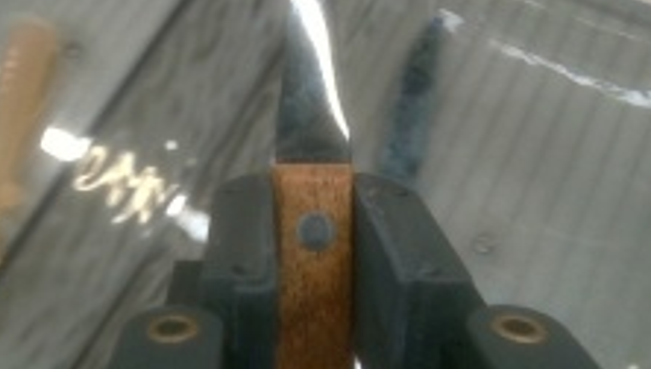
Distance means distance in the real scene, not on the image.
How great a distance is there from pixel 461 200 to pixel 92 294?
133 millimetres

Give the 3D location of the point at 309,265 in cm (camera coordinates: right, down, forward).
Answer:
(-0.2, 1.1, 8.8)

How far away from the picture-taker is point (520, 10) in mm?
271

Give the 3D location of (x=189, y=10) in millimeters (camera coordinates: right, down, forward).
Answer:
(-40, -51, 182)

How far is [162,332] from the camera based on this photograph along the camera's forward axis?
2.66 inches

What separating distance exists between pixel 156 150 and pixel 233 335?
0.142 m

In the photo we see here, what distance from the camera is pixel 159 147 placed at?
0.203m

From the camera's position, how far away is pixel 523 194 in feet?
0.781

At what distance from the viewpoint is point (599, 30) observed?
0.267 metres

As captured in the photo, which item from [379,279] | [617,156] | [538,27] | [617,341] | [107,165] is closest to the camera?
[379,279]

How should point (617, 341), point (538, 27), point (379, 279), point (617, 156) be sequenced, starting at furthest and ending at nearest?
point (538, 27)
point (617, 156)
point (617, 341)
point (379, 279)

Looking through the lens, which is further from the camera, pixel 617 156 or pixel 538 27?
pixel 538 27

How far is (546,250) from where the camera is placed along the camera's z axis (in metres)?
0.230

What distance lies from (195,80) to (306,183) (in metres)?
0.129

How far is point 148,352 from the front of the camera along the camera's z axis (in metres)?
0.063

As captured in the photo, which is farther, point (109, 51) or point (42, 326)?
point (109, 51)

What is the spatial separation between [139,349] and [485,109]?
0.210 m

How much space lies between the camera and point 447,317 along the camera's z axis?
0.237ft

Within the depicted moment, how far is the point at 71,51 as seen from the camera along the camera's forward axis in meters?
0.263

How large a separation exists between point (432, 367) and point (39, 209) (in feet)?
0.390

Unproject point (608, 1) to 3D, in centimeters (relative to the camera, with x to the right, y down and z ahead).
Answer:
(11.4, -7.5, 27.2)

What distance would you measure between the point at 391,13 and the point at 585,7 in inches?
3.08

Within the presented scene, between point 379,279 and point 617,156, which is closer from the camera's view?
point 379,279
